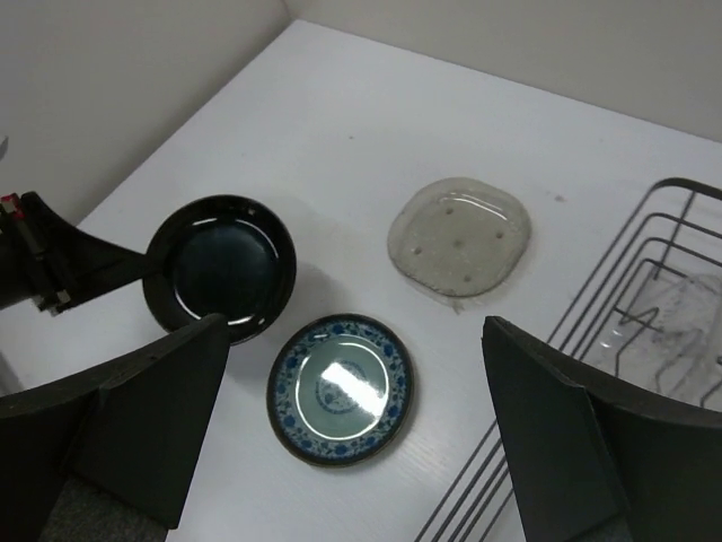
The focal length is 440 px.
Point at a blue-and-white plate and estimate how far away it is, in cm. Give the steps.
Location: (342, 375)
Opposite edges: (340, 314), (340, 464)
Size in pixels = 464 - 314 = 150 px
Real size ~ 14.7 cm
Depth = focal length * real size / size in pixels = 440 * 14.7 / 150 = 43.1 cm
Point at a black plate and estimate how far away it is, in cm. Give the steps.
Location: (223, 251)
Opposite edges: (147, 252), (294, 280)
Size in pixels = sqrt((294 - 147)**2 + (280 - 252)**2) = 150 px
Real size ~ 14.3 cm
Depth = focal length * real size / size in pixels = 440 * 14.3 / 150 = 41.9 cm
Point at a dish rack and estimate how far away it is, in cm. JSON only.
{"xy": [637, 307], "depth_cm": 41.5}
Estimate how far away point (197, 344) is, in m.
0.12
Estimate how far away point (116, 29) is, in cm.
61.3
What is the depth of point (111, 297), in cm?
57.9
